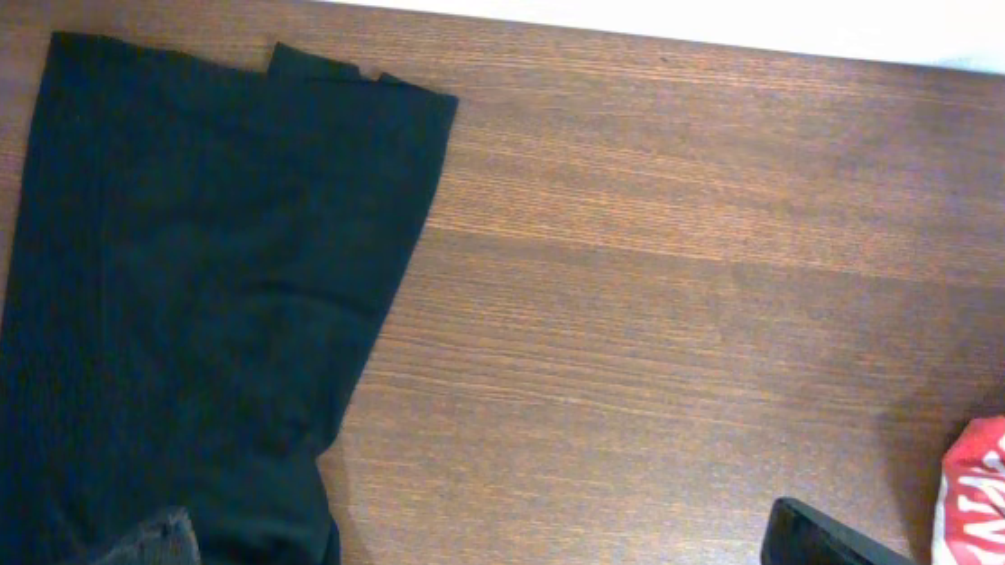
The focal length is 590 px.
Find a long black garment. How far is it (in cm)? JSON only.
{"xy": [177, 325], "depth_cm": 36.1}
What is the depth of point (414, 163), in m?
0.378
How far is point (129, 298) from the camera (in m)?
0.361
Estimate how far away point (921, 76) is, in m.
0.396
